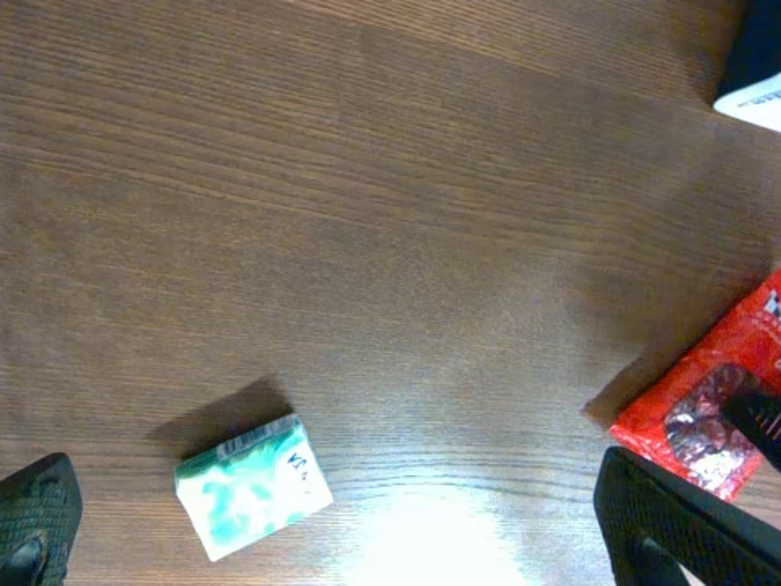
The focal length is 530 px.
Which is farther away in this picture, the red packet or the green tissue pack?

the red packet

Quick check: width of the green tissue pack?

7.2 cm

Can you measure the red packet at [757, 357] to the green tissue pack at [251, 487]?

33.8 cm

